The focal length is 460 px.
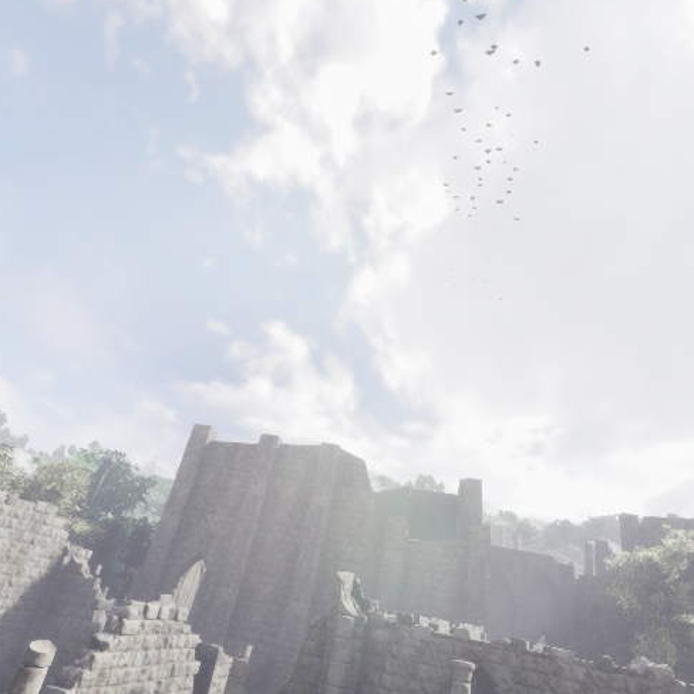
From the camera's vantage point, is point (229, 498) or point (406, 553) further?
point (229, 498)

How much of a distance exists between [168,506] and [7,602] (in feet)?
33.3

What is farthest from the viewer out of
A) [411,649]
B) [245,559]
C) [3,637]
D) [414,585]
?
[245,559]

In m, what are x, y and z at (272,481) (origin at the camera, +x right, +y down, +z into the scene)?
(-4.72, 9.07, 30.49)

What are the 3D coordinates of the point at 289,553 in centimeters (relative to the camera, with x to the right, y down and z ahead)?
(-333, 1279, 2806)

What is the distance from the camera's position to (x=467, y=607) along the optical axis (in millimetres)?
24816

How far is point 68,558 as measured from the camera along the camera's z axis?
2270 cm

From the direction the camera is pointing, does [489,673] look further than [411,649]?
No

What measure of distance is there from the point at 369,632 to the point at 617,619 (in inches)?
1010

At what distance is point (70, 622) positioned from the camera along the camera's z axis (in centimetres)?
2078

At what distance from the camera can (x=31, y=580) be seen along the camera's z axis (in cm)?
2148

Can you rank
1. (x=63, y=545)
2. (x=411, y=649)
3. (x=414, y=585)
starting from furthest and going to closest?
(x=414, y=585)
(x=63, y=545)
(x=411, y=649)

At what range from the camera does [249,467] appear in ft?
102

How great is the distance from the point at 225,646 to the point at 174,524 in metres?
7.76

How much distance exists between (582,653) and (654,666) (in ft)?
79.6

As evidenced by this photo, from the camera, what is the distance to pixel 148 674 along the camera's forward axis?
1493 centimetres

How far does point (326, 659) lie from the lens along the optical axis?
15.5m

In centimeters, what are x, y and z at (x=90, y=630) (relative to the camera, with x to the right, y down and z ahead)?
(-1058, 1201, 2008)

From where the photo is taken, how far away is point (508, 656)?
13.8m

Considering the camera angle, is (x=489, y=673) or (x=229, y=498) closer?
(x=489, y=673)

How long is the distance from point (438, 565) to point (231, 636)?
12.4 metres

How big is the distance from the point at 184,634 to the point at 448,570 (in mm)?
15625

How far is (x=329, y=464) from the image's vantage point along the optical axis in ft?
98.9
